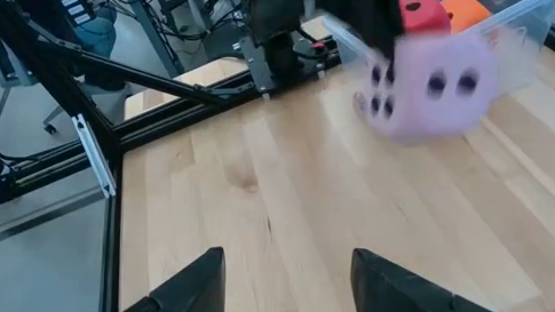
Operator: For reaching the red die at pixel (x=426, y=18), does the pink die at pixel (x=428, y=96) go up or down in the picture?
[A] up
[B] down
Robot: [A]
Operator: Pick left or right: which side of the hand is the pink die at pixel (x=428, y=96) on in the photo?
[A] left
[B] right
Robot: [B]
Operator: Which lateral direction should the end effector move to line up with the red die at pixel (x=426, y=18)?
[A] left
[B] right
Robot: [B]
